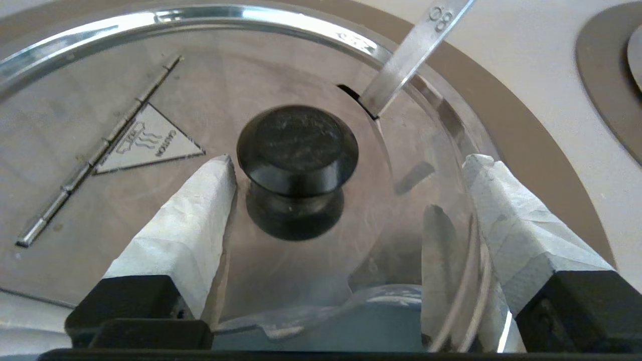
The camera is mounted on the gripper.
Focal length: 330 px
Operator: Tell me: the spot at pixel x=101, y=260 or the spot at pixel x=238, y=17, which is nearer the camera?
Robot: the spot at pixel x=101, y=260
Operator: ok so the spot at pixel x=41, y=25 and the spot at pixel x=188, y=160, which one is further away from the camera in this shot
Robot: the spot at pixel x=41, y=25
Operator: Compare the depth of the spot at pixel x=53, y=160 and the spot at pixel x=236, y=15. Which is farther?
Robot: the spot at pixel x=236, y=15
Operator: The spot at pixel x=258, y=211 — depth?
Robot: 136 millimeters
Operator: How far is the spot at pixel x=258, y=211 located from the spot at pixel x=188, y=160?
Robot: 41 millimeters
Operator: If you measured straight from the spot at pixel x=101, y=260 to the spot at pixel x=238, y=17 with a ruler, what would you get?
Robot: 160 millimeters
